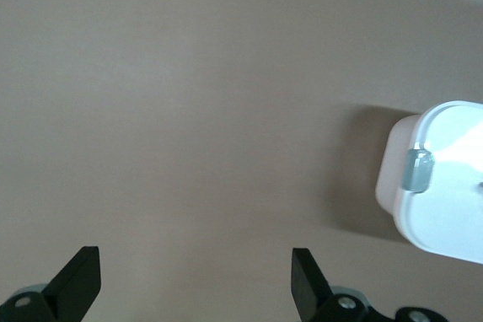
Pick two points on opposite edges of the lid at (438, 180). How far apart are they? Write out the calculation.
Real span ≈ 23.0 cm
Edges: (438, 105), (438, 253)
Apparent span = 253 - 105 = 148 px
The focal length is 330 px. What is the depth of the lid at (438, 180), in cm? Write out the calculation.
Distance = focal length × real span / apparent span = 330 × 23.0 / 148 = 51.3 cm
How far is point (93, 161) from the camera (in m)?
0.674
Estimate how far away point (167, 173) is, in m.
0.670
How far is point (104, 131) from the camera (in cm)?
66.8
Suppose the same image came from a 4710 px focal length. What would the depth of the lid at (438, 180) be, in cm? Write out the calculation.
Distance = focal length × real span / apparent span = 4710 × 23.0 / 148 = 732.0 cm
